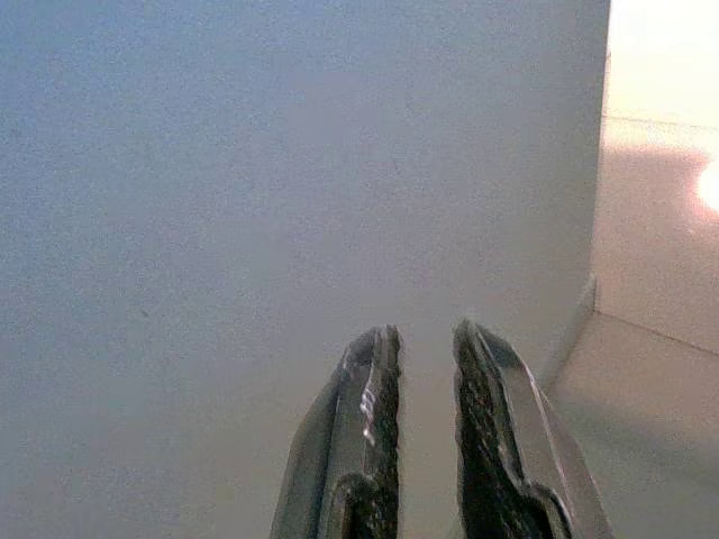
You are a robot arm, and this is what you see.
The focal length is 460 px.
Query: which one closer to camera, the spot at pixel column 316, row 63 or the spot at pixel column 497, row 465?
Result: The spot at pixel column 497, row 465
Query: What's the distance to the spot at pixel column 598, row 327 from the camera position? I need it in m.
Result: 0.991 metres
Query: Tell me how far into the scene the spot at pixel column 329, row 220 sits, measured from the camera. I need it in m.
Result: 0.300 metres
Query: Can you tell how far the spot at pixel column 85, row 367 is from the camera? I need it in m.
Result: 0.214 metres
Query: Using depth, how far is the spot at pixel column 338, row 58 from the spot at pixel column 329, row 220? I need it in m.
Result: 0.098 metres
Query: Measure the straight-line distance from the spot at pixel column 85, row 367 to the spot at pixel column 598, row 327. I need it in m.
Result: 1.010 metres
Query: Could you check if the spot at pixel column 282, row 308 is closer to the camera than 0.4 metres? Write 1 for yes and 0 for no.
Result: 1
